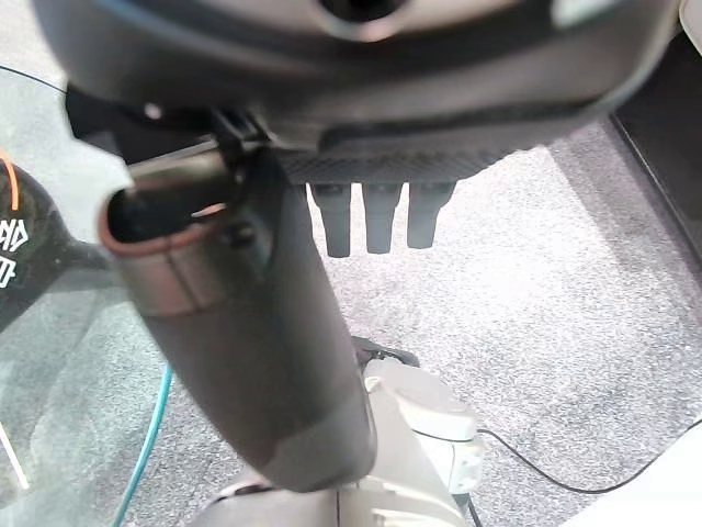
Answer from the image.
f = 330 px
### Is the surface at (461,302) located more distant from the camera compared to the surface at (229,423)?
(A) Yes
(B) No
A

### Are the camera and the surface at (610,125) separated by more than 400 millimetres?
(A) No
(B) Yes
B

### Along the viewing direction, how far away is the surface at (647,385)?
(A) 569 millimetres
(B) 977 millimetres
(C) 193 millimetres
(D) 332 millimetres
A

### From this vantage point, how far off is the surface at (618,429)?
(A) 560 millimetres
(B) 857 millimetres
A

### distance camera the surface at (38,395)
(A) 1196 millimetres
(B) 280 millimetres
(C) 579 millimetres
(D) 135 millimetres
C

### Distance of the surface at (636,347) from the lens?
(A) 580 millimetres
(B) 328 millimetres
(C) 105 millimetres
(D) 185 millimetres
A

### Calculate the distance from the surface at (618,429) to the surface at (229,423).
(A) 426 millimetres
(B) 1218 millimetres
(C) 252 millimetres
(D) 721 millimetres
D

